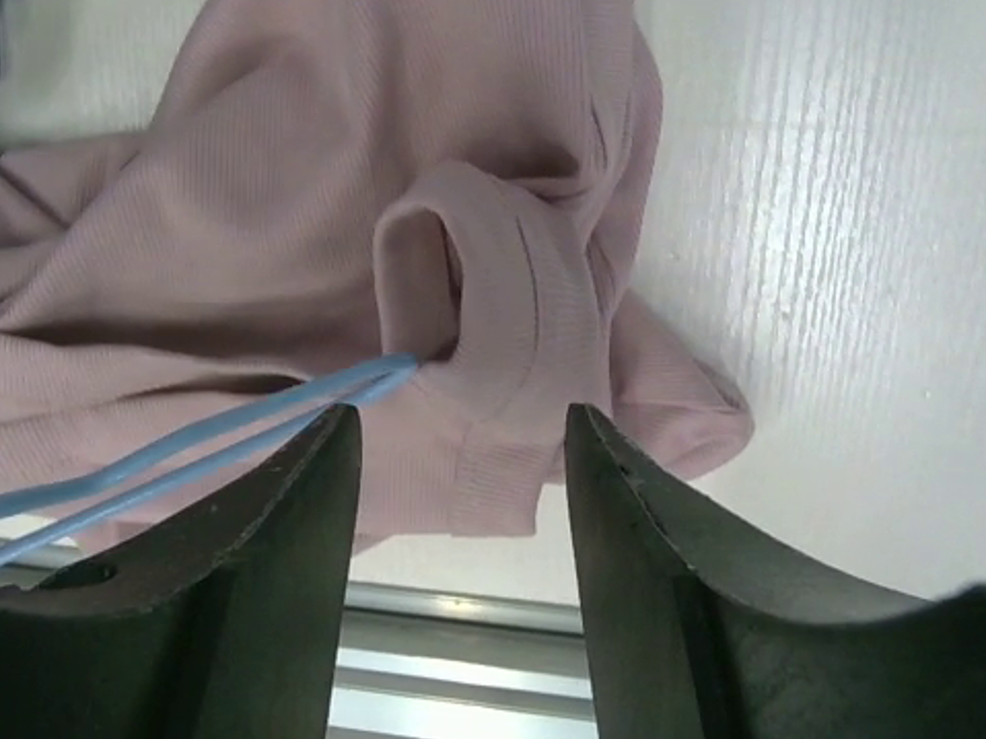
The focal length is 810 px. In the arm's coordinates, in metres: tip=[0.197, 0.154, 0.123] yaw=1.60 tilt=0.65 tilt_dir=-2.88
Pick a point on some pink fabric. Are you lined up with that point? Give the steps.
Pink fabric: at (392, 157)
Spot straight below the gripper: (484, 372)
Offset right in the picture ≈ -0.030 m
Offset up in the picture ≈ 0.044 m
Picture right, in the arm's axes = (cos(yaw), sin(yaw)) = (cos(1.60), sin(1.60)) = (-0.029, 1.000)
Picture up, in the arm's axes = (-sin(yaw), cos(yaw)) = (-1.000, -0.029)
Move = offset right · picture right + offset up · picture up = -0.030 · (-0.029, 1.000) + 0.044 · (-1.000, -0.029) = (-0.043, -0.031) m
New position = tip + move = (0.197, 0.154) + (-0.043, -0.031) = (0.154, 0.123) m
Distance to move = √((-0.043)² + (-0.031)²) = 0.053 m
Lined up (within 0.02 m)? 0.053 ≥ 0.02, so no
